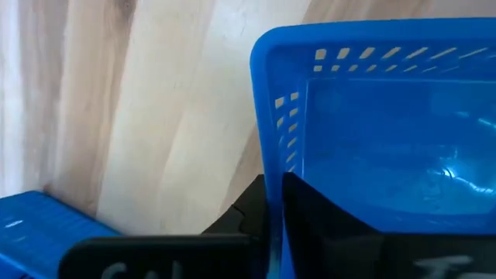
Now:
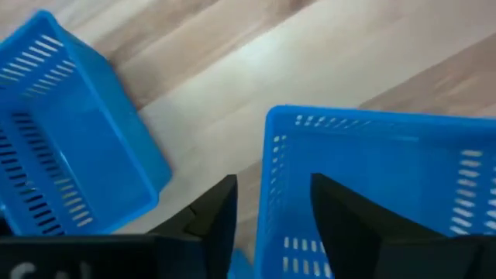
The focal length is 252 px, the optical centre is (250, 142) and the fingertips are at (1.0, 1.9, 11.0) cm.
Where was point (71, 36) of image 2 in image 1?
out of view
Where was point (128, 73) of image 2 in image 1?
[62, 189]
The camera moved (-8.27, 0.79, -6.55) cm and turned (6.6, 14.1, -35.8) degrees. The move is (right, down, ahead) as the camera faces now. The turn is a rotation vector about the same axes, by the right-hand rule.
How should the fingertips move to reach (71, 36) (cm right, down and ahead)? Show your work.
Match in image 1: out of view, so can't triangulate
Depth ≈ 18.5 cm
Right of the camera ≈ -13.3 cm
Down from the camera ≈ -7.8 cm
From the fingertips = (right, down, depth) - fingertips = (-13.3, -7.8, 18.5) - (1.0, 1.9, 11.0) = (-14.3, -9.7, 7.5) cm
Would the fingertips close on that exact spot? no
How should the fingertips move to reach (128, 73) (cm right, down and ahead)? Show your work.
Match in image 1: (62, 189)
Lens distortion: small
Without the rotation = (62, 189) rotated by (-6.6, -14.1, 35.8) degrees = (-55, 59)
Disparity in x = -55 - 128 = -183 px
Pixels from centre = -55 - 250 = -305 px
Depth = (focal length · move right - pixels from centre · move ahead) / disparity = (252 · (-8.27) - (-305) · (-6.55)) / (-183) = (-2084.04 - 1997.75) / (-183) = -4081.79 / (-183) = 22.3 cm
Right of the camera = (x - centre x) · depth / focal length = (128 - 250) · 22.3 / 252 = -10.8 cm
Down from the camera = (y - centre y) · depth / focal length = (73 - 142) · 22.3 / 252 = -6.1 cm
From the fingertips = (right, down, depth) - fingertips = (-10.8, -6.1, 22.3) - (1.0, 1.9, 11.0) = (-11.8, -8.0, 11.3) cm
Would the fingertips close on that exact spot? no
